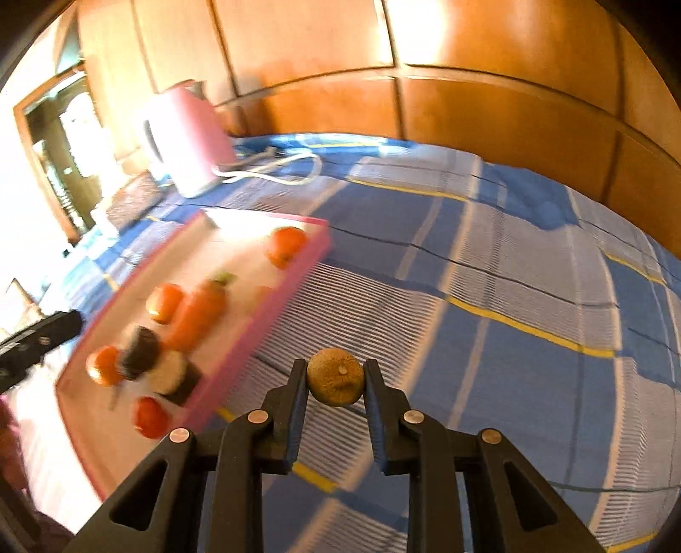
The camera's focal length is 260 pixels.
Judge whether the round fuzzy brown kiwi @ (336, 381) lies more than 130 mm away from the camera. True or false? False.
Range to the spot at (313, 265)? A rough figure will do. About 23 cm.
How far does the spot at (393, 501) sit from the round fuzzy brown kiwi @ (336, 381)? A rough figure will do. About 8 cm.
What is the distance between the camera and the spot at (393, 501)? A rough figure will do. About 11 cm.
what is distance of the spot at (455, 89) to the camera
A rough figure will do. About 28 cm.
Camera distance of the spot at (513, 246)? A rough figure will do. About 22 cm.
